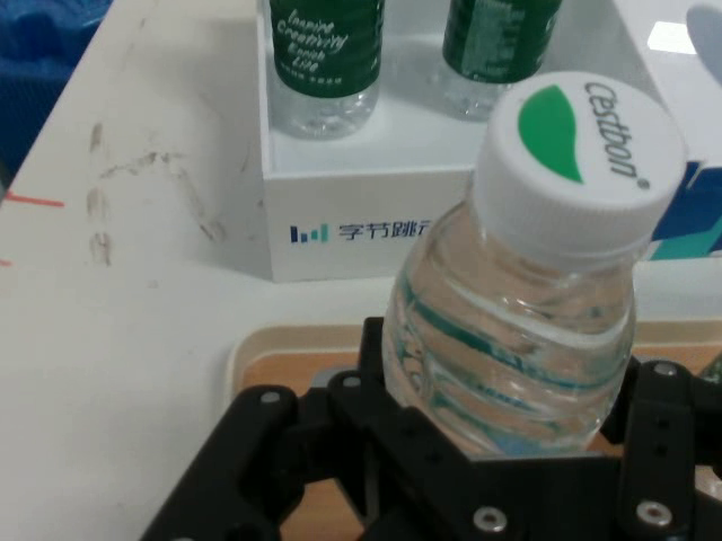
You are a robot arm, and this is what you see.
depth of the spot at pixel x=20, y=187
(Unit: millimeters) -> about 377 mm
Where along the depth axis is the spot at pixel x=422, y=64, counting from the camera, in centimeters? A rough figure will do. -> about 46 cm
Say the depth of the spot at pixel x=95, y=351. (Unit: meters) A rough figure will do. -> about 0.32 m
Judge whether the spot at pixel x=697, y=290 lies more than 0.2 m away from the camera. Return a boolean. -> true
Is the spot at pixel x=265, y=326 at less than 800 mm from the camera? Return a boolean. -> true
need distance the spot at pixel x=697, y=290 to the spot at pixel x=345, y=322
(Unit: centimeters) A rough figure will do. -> about 19 cm
